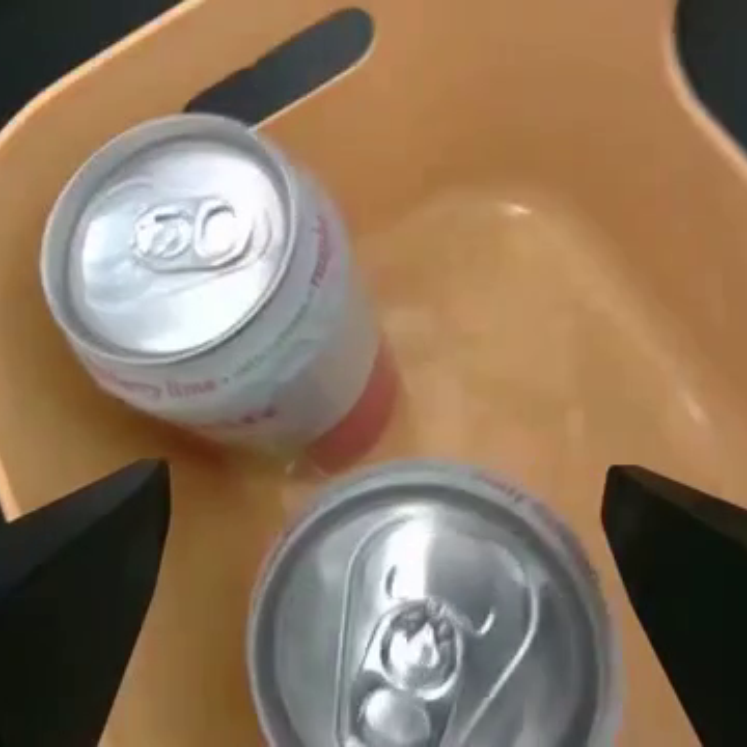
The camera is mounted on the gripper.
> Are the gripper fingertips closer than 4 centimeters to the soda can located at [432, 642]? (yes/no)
yes
